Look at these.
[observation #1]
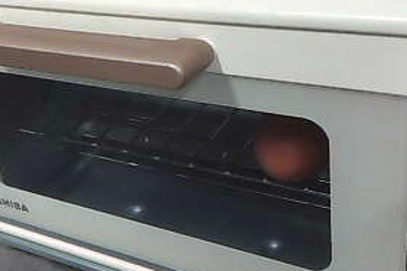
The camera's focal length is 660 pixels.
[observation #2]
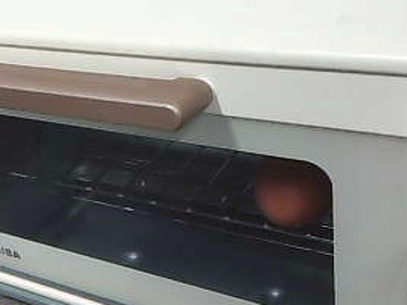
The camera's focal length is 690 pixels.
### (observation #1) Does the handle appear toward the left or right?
left

